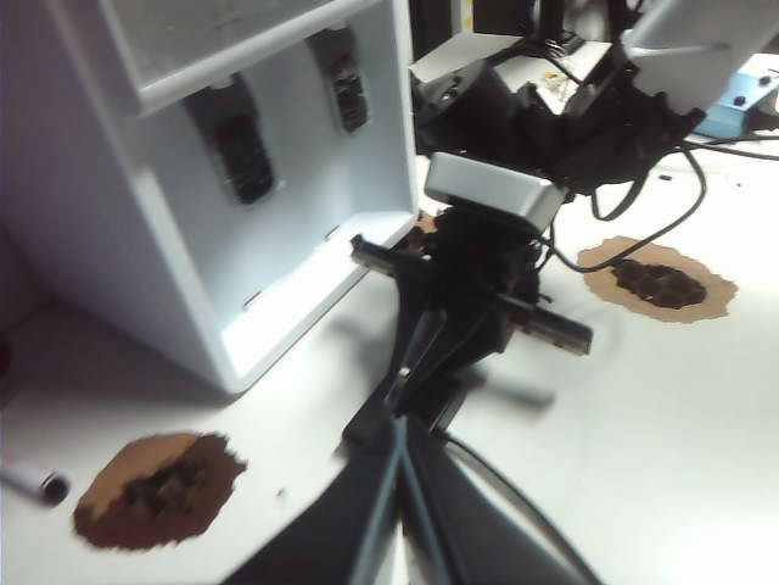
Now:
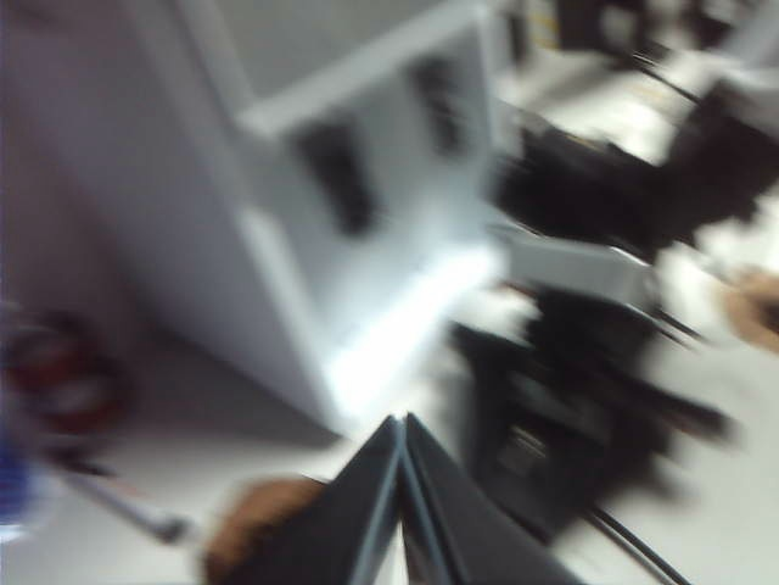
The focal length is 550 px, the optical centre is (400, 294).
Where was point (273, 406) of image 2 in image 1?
[167, 369]
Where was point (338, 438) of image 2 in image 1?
[232, 397]
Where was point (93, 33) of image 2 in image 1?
out of view
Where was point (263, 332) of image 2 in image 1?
[148, 293]
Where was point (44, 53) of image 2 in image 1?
out of view
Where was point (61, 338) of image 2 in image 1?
out of view
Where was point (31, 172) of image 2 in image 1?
out of view
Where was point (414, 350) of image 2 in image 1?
[306, 308]
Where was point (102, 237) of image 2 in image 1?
out of view
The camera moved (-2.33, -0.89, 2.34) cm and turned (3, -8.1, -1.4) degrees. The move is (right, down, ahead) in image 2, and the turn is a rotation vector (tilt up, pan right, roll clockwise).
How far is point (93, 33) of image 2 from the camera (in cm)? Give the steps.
Match in image 1: out of view, so can't triangulate
Depth ≈ 25.4 cm
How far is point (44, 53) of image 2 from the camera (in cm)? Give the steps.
Match in image 1: out of view, so can't triangulate
Depth ≈ 29.9 cm
